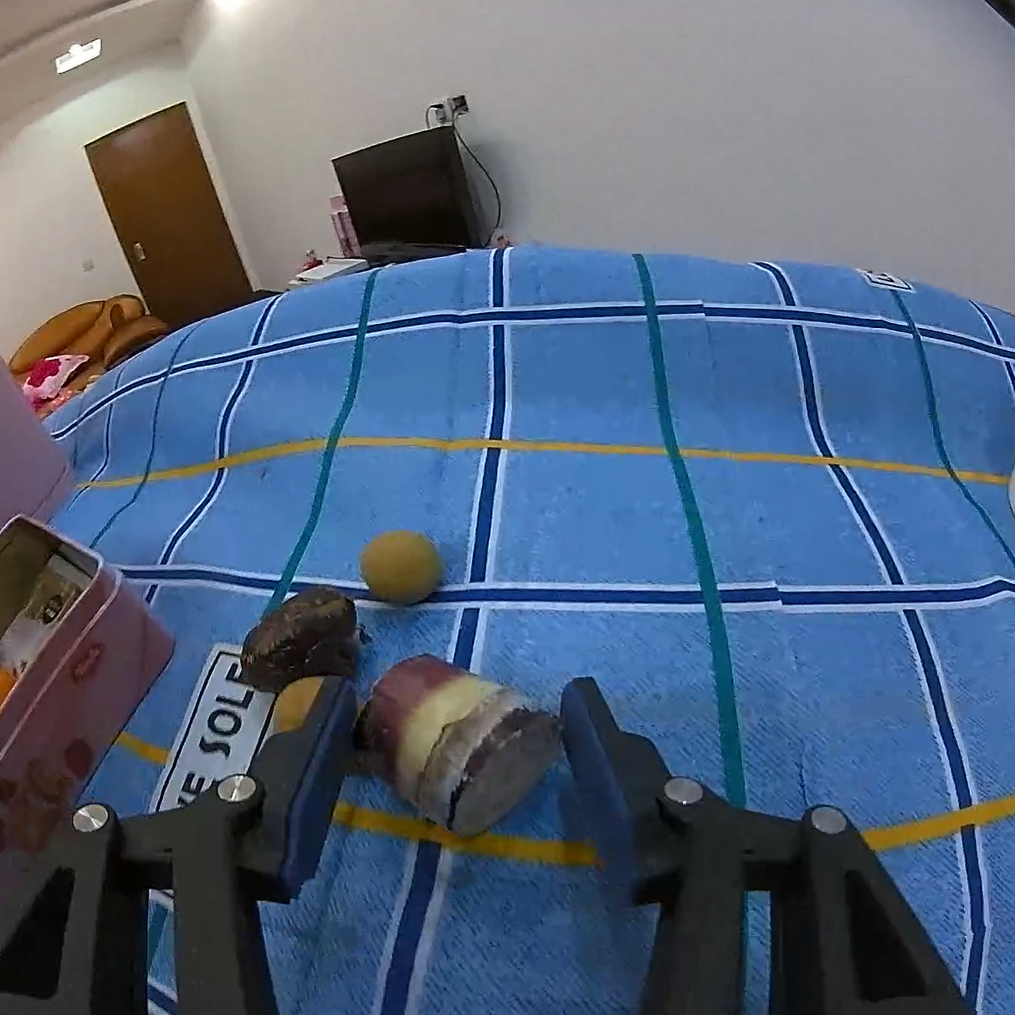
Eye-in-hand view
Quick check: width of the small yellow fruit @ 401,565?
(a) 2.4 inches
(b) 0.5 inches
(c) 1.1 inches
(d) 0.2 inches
c

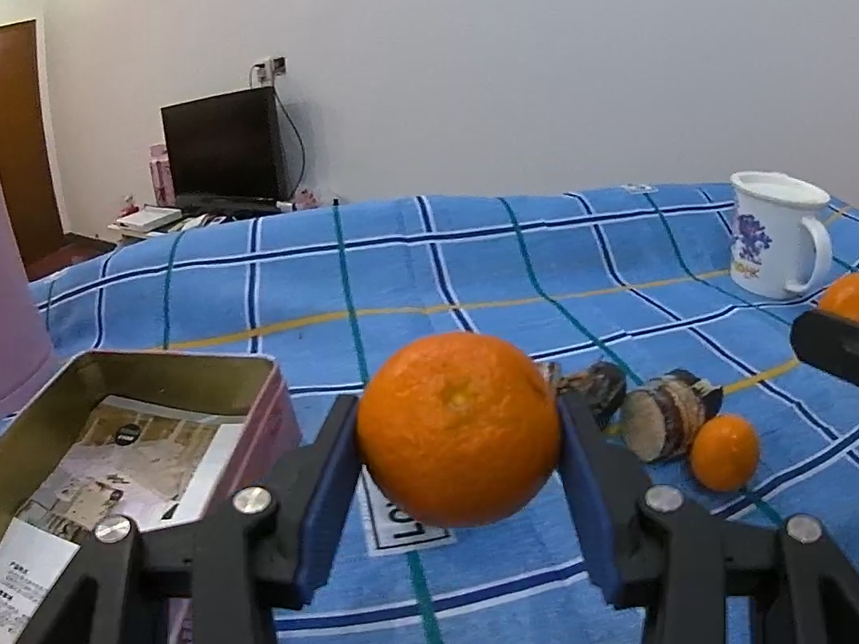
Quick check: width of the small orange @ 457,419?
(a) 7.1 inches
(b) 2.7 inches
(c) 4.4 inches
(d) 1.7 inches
d

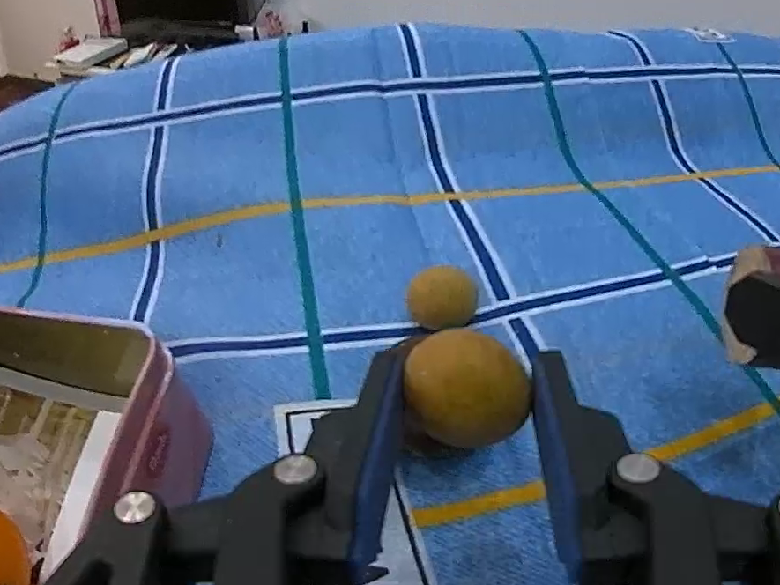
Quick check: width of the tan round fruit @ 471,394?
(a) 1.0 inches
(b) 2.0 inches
a

